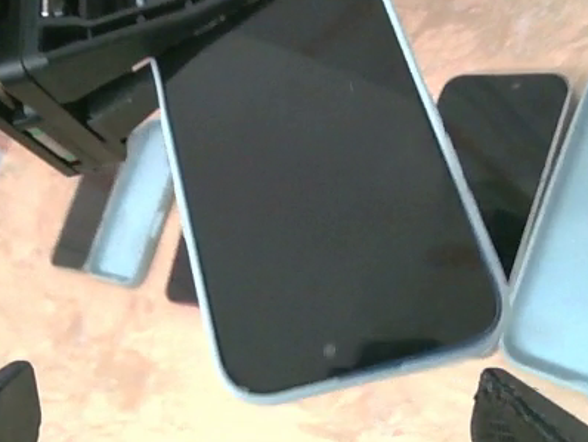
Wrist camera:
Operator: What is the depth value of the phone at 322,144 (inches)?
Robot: 6.2 inches
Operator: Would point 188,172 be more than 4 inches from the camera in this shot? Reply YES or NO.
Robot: YES
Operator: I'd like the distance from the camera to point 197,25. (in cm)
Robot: 17.0 centimetres
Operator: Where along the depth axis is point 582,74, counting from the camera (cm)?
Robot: 29.8 centimetres
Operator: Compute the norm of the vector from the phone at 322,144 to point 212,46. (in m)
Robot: 0.047 metres
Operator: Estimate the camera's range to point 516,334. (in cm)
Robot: 27.0 centimetres
